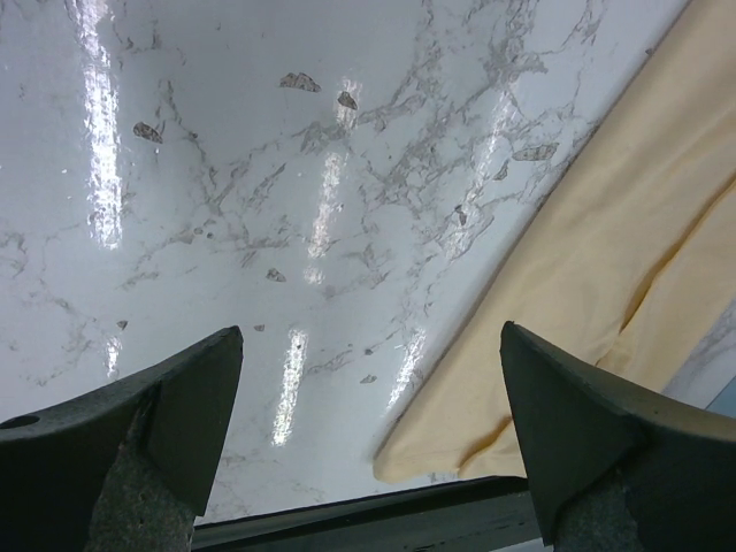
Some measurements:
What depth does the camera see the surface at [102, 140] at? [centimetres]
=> The surface at [102, 140] sits about 16.8 centimetres away.
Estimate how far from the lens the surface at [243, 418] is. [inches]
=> Roughly 10.8 inches.
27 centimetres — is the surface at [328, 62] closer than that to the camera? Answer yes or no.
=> yes
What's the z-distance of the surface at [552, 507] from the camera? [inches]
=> Around 4.2 inches.
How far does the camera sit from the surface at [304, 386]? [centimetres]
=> I'd estimate 27.7 centimetres.
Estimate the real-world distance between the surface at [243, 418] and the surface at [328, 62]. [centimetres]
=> Looks like 20.6 centimetres.
